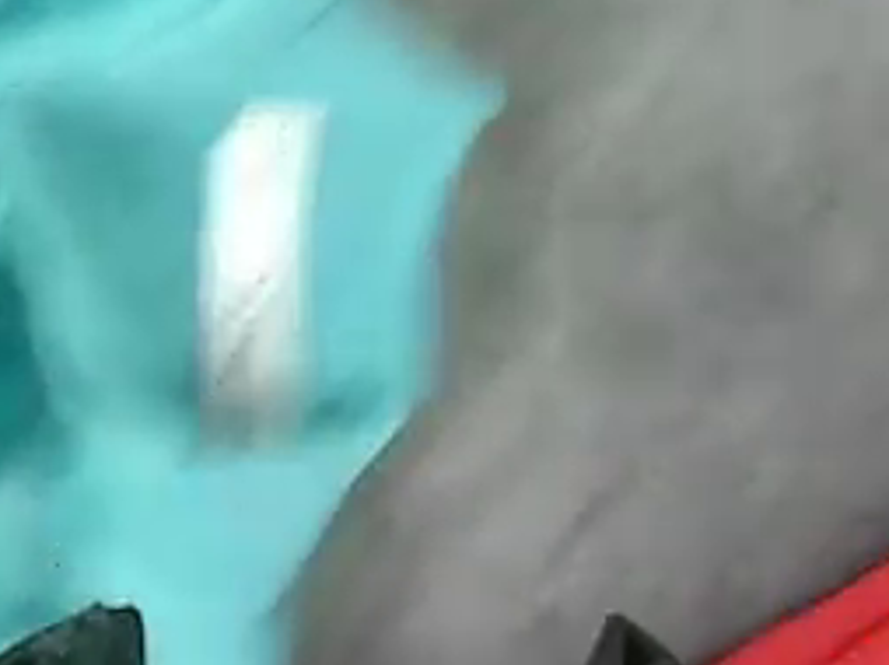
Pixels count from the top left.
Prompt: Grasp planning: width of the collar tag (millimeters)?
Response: 15 mm.

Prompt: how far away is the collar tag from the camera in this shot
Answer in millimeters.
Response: 211 mm.

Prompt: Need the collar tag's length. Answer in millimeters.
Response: 47 mm.

